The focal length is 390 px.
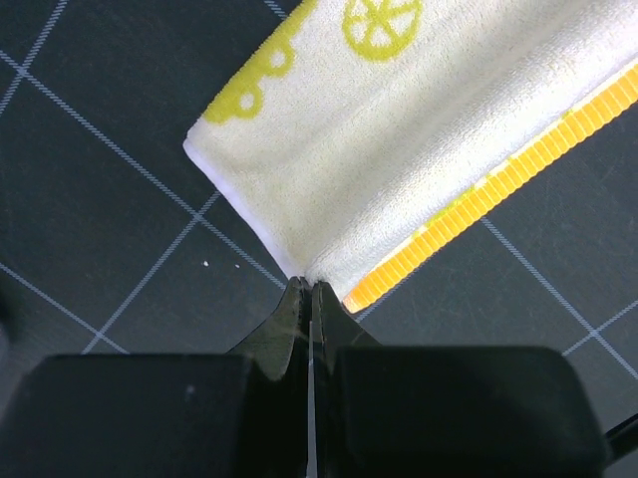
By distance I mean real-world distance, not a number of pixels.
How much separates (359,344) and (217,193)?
0.147m

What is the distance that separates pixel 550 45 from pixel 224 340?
219 mm

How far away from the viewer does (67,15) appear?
18.1cm

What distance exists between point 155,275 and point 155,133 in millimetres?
80

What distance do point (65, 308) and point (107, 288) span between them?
0.105 feet

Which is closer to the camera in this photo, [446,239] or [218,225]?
[446,239]

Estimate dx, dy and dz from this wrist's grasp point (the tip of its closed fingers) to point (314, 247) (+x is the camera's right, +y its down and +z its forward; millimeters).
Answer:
(1, -16, 11)

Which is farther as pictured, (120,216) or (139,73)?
(120,216)

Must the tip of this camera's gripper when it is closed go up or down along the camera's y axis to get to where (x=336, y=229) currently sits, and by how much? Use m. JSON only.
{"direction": "up", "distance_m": 0.023}

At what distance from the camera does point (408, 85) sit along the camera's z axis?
0.550ft

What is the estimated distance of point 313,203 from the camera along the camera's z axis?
0.174 meters

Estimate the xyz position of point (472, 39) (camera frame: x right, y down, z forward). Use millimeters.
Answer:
(63, -83, 160)

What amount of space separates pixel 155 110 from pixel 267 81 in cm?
6.3

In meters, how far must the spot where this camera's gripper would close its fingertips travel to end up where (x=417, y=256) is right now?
0.069

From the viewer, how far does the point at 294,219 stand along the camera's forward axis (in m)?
0.174

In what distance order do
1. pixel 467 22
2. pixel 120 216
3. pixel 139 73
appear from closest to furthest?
pixel 467 22 < pixel 139 73 < pixel 120 216

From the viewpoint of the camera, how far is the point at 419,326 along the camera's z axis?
0.233 meters

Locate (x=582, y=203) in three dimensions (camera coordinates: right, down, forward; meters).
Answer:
(0.139, -0.020, 0.205)

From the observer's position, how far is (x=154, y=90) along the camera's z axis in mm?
191

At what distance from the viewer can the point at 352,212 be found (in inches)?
6.14

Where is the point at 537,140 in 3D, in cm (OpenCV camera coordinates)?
(9.6, -4.4, 17.1)

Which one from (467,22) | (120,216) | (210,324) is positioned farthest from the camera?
(210,324)

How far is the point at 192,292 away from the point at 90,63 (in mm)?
129

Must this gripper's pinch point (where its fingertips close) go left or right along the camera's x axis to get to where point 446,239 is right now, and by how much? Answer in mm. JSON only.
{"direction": "right", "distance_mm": 65}

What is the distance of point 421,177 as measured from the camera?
0.149 meters

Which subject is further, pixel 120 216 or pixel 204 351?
pixel 204 351

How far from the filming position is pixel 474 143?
5.75 inches
